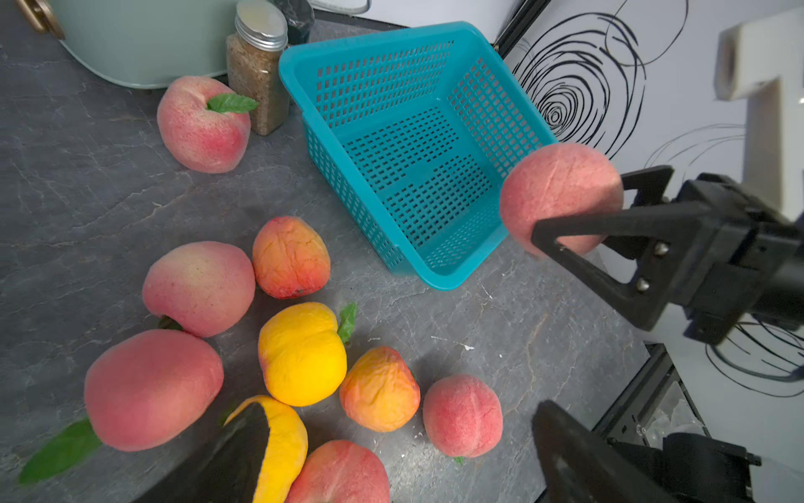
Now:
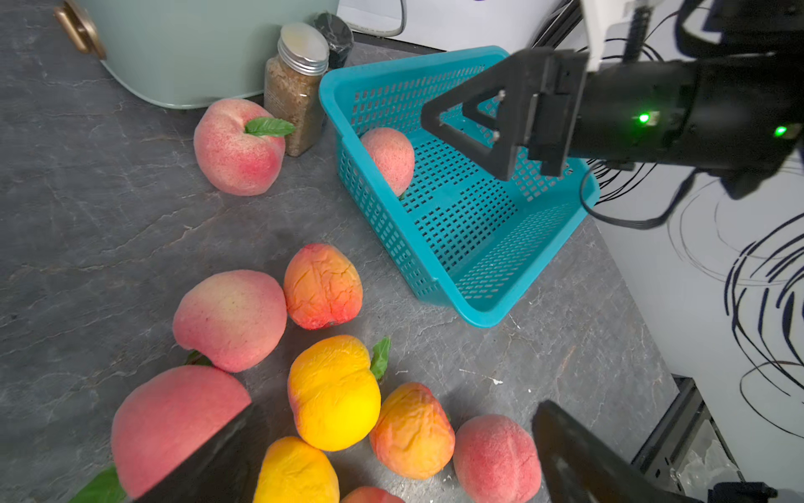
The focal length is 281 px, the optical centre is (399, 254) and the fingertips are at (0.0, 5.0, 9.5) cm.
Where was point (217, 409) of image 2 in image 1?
[186, 366]
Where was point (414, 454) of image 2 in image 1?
[379, 407]
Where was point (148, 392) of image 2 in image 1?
[118, 352]
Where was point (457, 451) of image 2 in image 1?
[424, 407]
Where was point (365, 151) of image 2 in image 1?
[326, 125]
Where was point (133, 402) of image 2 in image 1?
[104, 361]
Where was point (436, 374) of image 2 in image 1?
[408, 340]
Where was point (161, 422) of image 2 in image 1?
[131, 378]
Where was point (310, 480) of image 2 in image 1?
[276, 428]
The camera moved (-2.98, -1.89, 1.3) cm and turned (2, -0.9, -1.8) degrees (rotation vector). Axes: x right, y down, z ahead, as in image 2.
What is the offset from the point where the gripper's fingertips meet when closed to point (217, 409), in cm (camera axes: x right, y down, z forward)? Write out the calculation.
In image 1: (186, 366)
Lens distortion: small
Corrected for the turn = (186, 366) rotated by (-2, 0.9, 1.8) degrees = (186, 369)
Disparity in y = 369 − 409 = -40 px
Pixels from centre = 369 − 254 = 115 px
Depth = (focal length × move down − pixels from centre × move ahead) / disparity = (281 × (-1.89) − 115 × 1.3) / (-40) = (-531.09 − 149.5) / (-40) = -680.59 / (-40) = 17.0 cm
Right of the camera ≈ -11.0 cm
Down from the camera ≈ 8.8 cm
From the fingertips = (right, down, depth) − fingertips = (-11.0, 8.8, 17.0) − (0.0, 5.0, 9.5) = (-11.0, 3.8, 7.5) cm
Between the fingers? no
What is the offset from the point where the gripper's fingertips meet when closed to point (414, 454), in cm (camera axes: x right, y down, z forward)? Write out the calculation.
In image 1: (379, 407)
Lens distortion: small
Corrected for the turn = (379, 407) rotated by (-2, 0.9, 1.8) degrees = (378, 419)
Disparity in x = 378 − 414 = -36 px
Pixels from centre = 378 − 399 = -21 px
Depth = (focal length × move right − pixels from centre × move ahead) / disparity = (281 × (-2.98) − (-21) × 1.3) / (-36) = (-837.38 − (-27.3)) / (-36) = -810.08 / (-36) = 22.5 cm
Right of the camera ≈ 1.2 cm
Down from the camera ≈ 15.0 cm
From the fingertips = (right, down, depth) − fingertips = (1.2, 15.0, 22.5) − (0.0, 5.0, 9.5) = (1.2, 10.0, 13.0) cm
Between the fingers? no
